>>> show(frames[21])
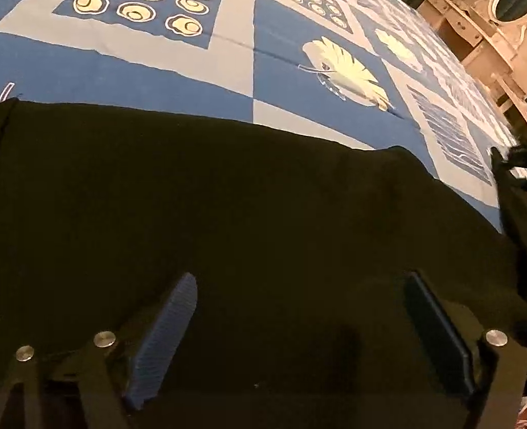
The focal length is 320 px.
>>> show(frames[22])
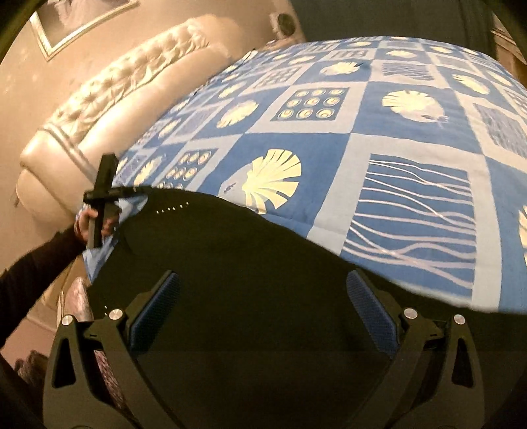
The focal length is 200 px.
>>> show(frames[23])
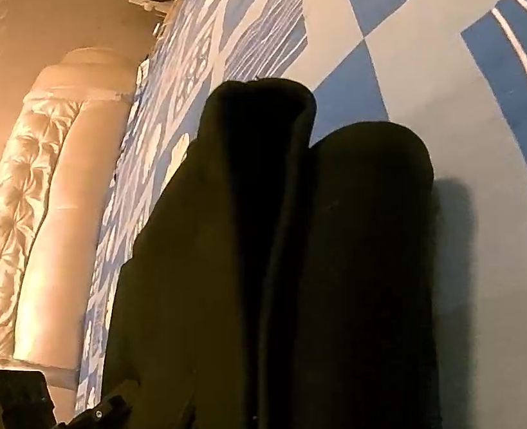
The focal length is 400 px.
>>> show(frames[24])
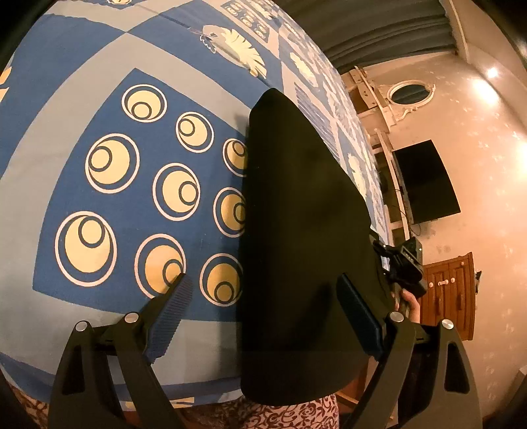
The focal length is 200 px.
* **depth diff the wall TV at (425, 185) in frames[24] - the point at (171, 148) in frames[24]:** 1352 millimeters
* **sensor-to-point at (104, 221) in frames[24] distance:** 78 millimeters
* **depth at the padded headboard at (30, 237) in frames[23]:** 1364 millimeters
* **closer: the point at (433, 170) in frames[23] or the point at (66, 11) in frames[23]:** the point at (433, 170) in frames[23]
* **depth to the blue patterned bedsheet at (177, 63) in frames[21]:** 206 millimeters
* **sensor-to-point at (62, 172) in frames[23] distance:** 1526 millimeters
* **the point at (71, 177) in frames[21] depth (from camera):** 123 millimeters
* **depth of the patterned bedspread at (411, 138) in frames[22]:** 213 millimeters
